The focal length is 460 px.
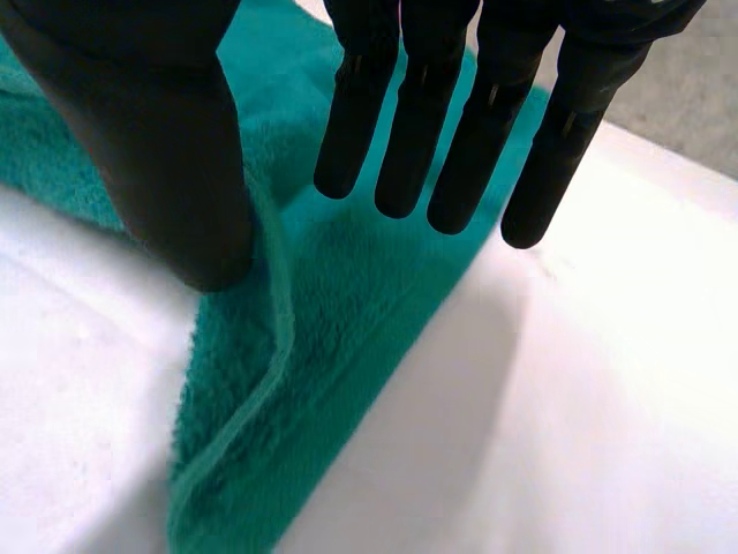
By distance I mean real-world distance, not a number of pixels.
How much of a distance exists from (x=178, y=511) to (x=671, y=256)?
0.990 feet

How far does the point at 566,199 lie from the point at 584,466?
0.195m

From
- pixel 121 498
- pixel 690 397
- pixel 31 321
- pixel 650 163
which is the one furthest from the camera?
pixel 650 163

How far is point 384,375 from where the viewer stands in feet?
0.488

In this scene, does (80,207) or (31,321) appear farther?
(80,207)

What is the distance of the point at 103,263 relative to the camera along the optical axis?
0.150 metres

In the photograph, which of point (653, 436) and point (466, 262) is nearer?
point (653, 436)

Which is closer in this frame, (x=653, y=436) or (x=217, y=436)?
(x=217, y=436)

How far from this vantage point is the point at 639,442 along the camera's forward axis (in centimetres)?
16.1

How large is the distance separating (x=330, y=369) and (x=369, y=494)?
0.122ft

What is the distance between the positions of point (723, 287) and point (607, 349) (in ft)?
0.460

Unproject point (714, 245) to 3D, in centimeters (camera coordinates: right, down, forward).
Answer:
(24.8, -2.0, 31.9)

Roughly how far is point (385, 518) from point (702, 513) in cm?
11.0

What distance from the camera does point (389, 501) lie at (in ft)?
0.395

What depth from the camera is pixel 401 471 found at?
12.8 cm

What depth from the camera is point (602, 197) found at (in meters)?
0.316

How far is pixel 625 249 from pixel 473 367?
0.531 feet

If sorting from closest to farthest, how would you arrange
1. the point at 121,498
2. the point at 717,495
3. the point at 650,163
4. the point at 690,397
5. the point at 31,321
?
the point at 121,498, the point at 31,321, the point at 717,495, the point at 690,397, the point at 650,163

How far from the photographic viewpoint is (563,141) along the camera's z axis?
129 mm

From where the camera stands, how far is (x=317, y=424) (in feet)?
0.421

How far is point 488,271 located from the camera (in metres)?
0.209

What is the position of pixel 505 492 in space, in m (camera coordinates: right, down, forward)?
(0.041, 0.064, 0.132)

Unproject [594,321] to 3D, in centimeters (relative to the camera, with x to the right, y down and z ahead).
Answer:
(10.5, 2.2, 20.6)
